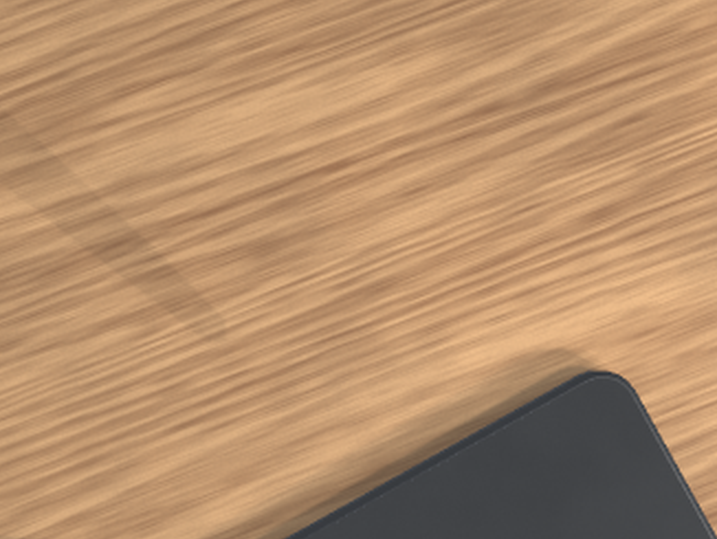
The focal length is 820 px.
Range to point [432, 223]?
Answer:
Approximately 0.232m.
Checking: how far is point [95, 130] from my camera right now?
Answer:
Approximately 0.235m.
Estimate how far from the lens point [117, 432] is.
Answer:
Approximately 0.225m.
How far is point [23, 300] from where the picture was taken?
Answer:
Approximately 0.230m.
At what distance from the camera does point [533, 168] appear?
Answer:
Approximately 0.233m.
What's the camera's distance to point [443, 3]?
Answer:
Approximately 0.239m.
